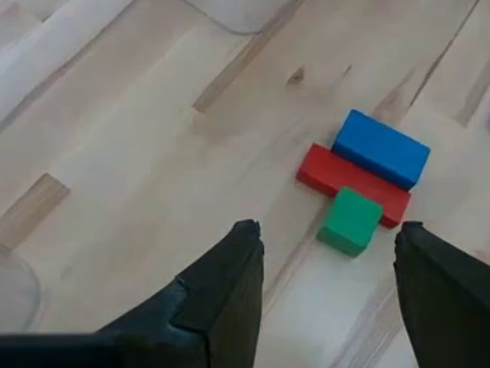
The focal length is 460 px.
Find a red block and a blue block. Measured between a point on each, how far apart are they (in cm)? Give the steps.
Red block: at (327, 172), depth ≈ 30.2 cm
Blue block: at (374, 145), depth ≈ 29.9 cm
Offset in the image plane ≈ 3.5 cm
Depth offset = 30.2 − 29.9 = 0.3 cm
Total distance = √(offset in the image plane² + depth offset²) = √(3.5² + 0.3²) = 3.5 cm
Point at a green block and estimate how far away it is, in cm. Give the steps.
Location: (355, 212)
Edge pixels: (337, 249), (363, 197)
Apparent span = √((363 − 337)² + (249 − 197)²) = 58 px
True span ≈ 3.6 cm
Depth = focal length × true span ÷ apparent span = 460 × 3.6 ÷ 58 = 28.6 cm
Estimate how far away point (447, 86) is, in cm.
35.9
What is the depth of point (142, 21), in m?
0.348
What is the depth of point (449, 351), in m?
0.076
